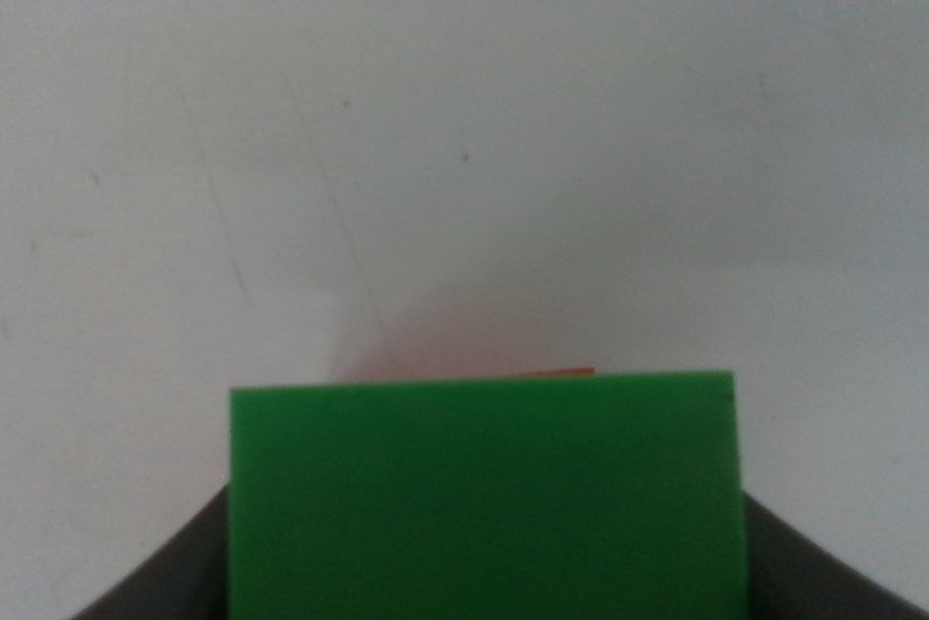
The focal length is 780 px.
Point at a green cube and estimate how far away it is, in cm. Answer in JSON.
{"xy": [480, 504], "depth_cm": 8.2}
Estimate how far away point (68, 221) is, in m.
0.172
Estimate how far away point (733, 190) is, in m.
0.178
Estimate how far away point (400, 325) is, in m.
0.173
